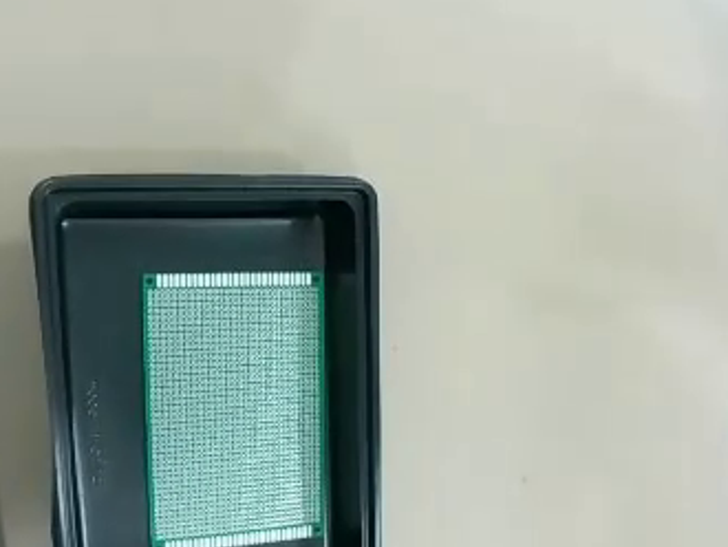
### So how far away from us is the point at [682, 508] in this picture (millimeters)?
466 millimeters

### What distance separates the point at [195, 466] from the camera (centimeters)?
32.2 centimeters

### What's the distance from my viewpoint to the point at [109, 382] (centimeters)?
30.6 centimeters

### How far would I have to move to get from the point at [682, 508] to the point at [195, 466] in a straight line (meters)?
0.319 meters

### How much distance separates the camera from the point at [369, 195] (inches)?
12.9 inches

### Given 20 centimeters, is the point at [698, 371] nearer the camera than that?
no

